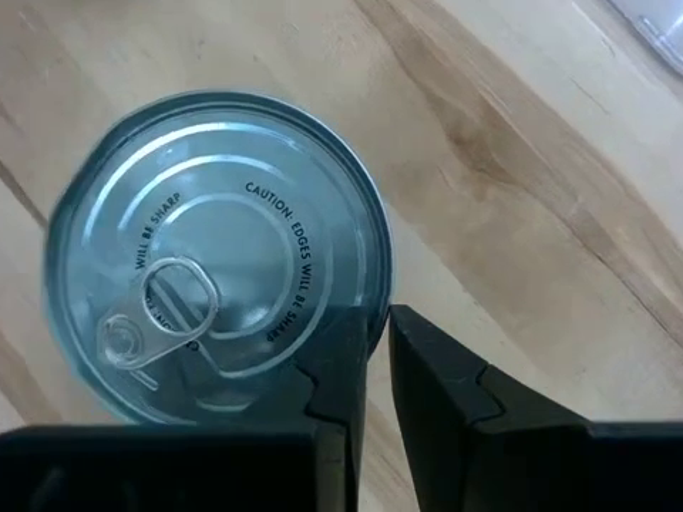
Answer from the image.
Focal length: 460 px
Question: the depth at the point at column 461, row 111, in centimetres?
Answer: Looks like 14.3 centimetres.

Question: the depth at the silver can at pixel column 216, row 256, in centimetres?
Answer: Looks like 12.5 centimetres.

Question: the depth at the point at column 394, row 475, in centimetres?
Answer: Looks like 14.0 centimetres.

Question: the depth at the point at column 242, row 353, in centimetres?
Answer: Looks like 12.4 centimetres.

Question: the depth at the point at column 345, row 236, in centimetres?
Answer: Looks like 12.5 centimetres.

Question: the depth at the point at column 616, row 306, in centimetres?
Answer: Looks like 13.9 centimetres.

